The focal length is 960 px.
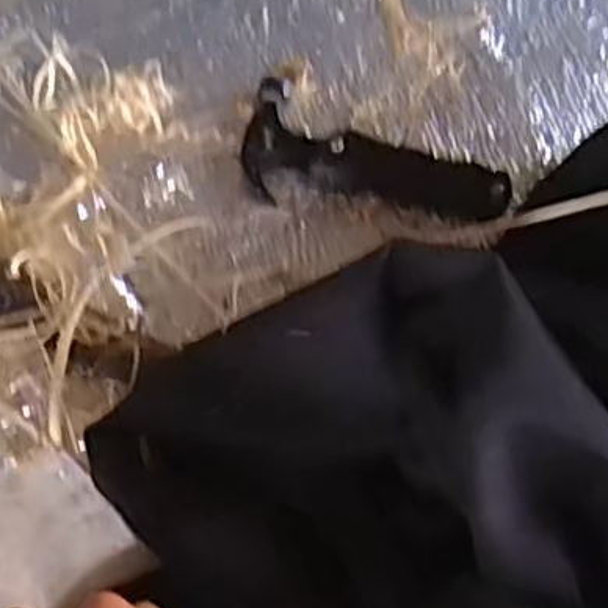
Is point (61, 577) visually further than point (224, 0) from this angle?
No

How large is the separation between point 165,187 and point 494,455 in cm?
27.0

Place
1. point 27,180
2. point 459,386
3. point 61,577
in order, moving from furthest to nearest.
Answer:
point 27,180
point 61,577
point 459,386

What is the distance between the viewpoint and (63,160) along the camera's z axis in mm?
576

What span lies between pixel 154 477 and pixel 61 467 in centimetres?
7.0

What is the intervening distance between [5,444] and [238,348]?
0.518 ft

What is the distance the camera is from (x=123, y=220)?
57.0 centimetres

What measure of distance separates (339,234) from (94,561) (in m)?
0.24

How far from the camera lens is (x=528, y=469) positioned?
41.0 cm

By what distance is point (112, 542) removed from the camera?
0.53m

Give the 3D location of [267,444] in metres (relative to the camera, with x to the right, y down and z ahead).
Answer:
(-0.019, 0.071, 0.481)

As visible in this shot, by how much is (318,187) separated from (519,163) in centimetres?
12.5

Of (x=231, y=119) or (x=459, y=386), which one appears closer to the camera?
(x=459, y=386)

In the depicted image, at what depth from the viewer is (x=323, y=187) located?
1.913 feet

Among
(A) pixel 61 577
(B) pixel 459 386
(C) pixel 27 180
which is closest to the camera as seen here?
(B) pixel 459 386

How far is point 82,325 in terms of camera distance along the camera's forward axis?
1.787 ft

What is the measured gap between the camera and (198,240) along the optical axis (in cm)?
57.0

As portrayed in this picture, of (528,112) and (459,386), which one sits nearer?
(459,386)

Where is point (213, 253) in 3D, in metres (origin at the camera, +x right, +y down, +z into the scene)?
(-0.053, -0.030, 0.570)

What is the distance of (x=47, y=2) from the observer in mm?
623

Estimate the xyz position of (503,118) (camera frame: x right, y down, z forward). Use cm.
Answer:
(12.3, -11.4, 60.3)

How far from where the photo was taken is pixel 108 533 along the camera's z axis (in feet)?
1.74

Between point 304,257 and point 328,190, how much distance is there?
45 millimetres
